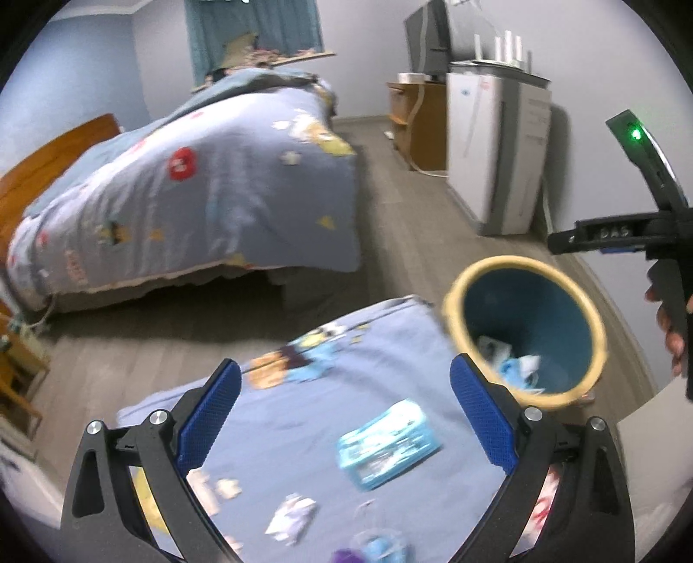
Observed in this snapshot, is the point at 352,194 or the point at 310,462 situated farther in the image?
the point at 352,194

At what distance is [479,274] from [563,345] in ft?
0.694

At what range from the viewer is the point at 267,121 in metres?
0.429

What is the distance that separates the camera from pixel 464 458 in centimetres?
21.7

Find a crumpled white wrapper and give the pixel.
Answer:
[292, 515]

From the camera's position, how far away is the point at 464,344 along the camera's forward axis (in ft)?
0.936

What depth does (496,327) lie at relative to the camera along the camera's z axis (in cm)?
46.4

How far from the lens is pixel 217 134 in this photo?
0.421 m

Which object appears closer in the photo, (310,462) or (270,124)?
(310,462)

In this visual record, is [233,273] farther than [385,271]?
No

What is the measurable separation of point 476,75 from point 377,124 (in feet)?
6.950

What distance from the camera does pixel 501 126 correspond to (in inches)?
22.59

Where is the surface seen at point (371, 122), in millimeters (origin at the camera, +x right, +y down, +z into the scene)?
(272, -1763, 2489)

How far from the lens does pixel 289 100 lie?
19.01 inches

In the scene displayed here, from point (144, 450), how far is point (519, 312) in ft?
1.760

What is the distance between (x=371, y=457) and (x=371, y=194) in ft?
3.610

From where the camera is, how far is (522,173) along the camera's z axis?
2.207 feet

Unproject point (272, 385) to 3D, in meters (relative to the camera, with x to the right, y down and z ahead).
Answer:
(-0.094, 0.127, 0.314)
